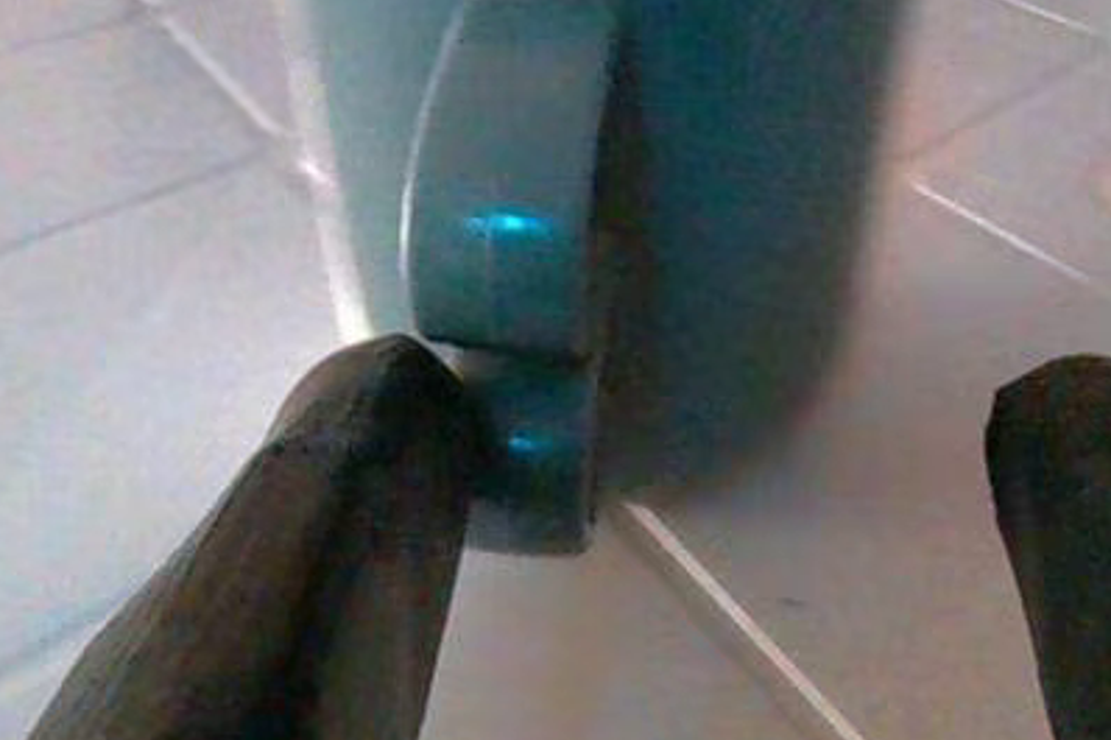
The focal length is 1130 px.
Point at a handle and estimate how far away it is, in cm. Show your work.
Location: (503, 266)
Edge pixels: (402, 264), (600, 272)
Size in pixels = √((600 − 402)² + (272 − 264)²) = 198 px
Real size ≈ 1.6 cm
Distance = focal length × real size ÷ size in pixels = 1130 × 1.6 ÷ 198 = 9.1 cm
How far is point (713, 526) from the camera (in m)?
0.151
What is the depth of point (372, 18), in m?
0.111
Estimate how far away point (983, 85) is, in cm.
27.5
